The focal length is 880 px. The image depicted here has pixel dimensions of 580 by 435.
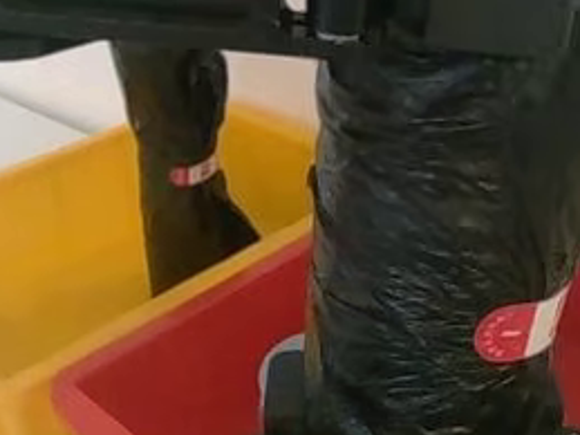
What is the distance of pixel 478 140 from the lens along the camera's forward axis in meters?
0.123

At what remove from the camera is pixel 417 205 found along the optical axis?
5.04 inches

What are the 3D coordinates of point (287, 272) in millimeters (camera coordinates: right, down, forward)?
(0, 25, 408)

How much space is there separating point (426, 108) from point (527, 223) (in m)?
0.025

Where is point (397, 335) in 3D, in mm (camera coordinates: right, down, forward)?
(17, 19, 140)

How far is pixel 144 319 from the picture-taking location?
375 mm

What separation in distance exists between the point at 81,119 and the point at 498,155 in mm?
637

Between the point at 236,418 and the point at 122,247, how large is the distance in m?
0.176

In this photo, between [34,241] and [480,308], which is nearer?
[480,308]

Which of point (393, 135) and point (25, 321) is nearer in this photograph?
point (393, 135)

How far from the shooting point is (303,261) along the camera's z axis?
414 millimetres

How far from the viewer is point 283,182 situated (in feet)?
1.773

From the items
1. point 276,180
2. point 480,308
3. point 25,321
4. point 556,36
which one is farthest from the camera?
point 276,180

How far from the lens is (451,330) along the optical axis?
138mm

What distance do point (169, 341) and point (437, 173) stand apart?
0.262 m

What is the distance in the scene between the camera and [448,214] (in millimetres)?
128

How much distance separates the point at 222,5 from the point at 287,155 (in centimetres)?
42.6

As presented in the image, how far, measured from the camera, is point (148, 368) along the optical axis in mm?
367

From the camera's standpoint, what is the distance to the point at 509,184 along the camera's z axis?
0.416ft

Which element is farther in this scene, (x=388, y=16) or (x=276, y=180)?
(x=276, y=180)

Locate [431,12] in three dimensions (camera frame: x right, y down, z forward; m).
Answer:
(0.018, -0.026, 0.110)

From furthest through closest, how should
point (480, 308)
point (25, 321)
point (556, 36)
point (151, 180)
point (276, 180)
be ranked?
point (276, 180)
point (25, 321)
point (151, 180)
point (480, 308)
point (556, 36)
